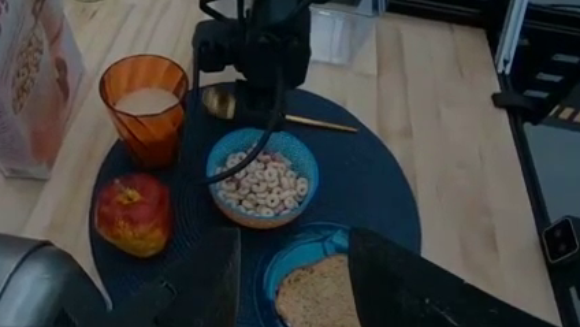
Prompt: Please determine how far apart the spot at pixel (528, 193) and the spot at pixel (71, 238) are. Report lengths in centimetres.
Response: 56.4 cm.

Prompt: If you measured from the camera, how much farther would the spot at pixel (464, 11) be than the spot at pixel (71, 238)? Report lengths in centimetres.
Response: 34.3 cm.

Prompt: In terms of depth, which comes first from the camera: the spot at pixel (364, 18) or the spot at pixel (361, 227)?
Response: The spot at pixel (361, 227).

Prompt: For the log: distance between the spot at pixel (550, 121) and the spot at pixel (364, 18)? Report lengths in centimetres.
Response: 170.3 cm.

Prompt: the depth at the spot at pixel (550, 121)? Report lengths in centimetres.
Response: 197.5 cm.

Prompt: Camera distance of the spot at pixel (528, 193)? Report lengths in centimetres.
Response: 59.7 cm.

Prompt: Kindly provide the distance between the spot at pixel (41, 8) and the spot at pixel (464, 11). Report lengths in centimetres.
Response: 67.0 cm.

